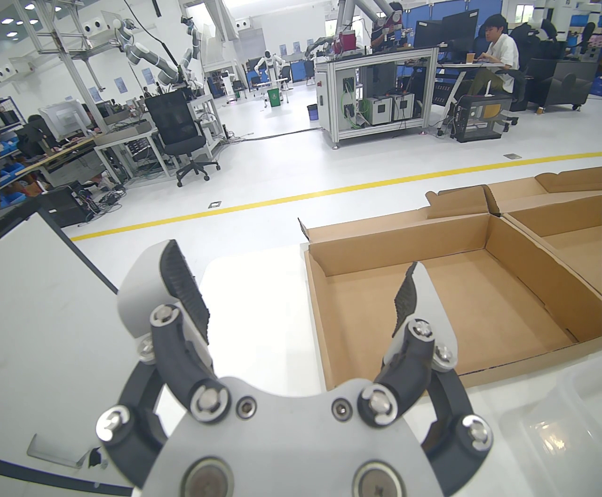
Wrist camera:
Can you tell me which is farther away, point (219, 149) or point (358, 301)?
point (219, 149)
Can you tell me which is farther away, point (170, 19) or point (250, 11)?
point (250, 11)
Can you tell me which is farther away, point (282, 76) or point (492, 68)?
point (282, 76)
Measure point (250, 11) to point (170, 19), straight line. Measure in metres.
1.93
